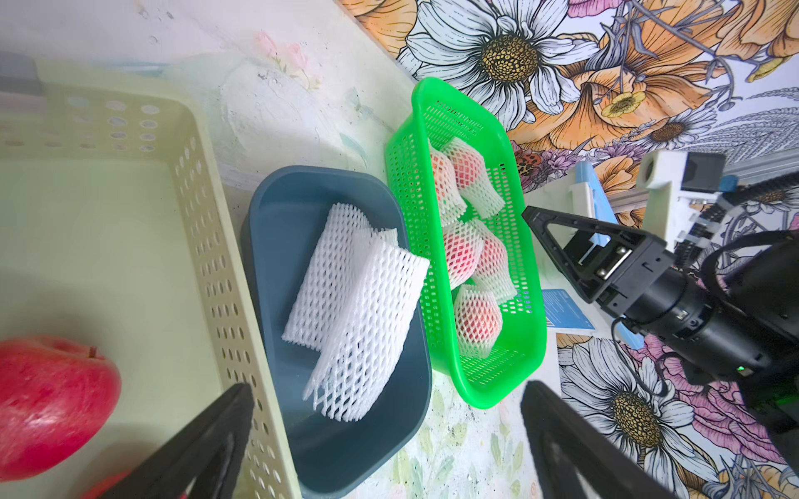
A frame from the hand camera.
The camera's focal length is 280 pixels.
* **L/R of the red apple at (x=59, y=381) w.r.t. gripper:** Left
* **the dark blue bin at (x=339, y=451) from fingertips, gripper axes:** 4.6 cm left, then 18.3 cm down, then 8.2 cm forward
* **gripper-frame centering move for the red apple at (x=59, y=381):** 16.2 cm left, then 3.1 cm down
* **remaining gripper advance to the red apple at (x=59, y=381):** 3.0 cm
